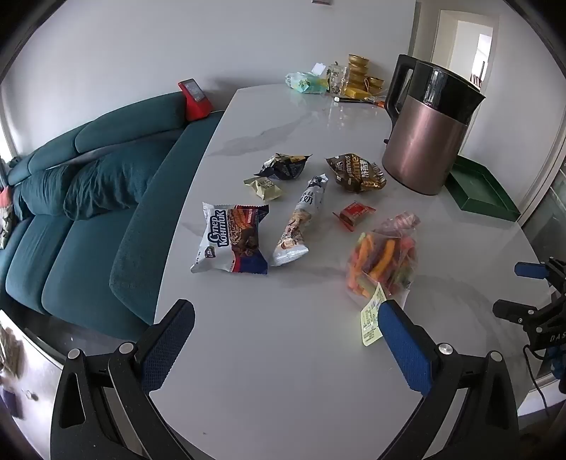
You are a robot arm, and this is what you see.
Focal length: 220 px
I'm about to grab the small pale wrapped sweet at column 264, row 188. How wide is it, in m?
roughly 0.030 metres
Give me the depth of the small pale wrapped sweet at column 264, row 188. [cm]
29.0 centimetres.
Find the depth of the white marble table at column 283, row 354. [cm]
Roughly 17.7 centimetres from the viewpoint.
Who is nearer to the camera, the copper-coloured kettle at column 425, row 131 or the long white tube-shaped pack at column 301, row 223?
The long white tube-shaped pack is closest.
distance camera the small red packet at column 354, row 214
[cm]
About 27.2 centimetres.
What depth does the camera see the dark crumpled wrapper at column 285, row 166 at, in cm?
Estimated at 30.5 centimetres.
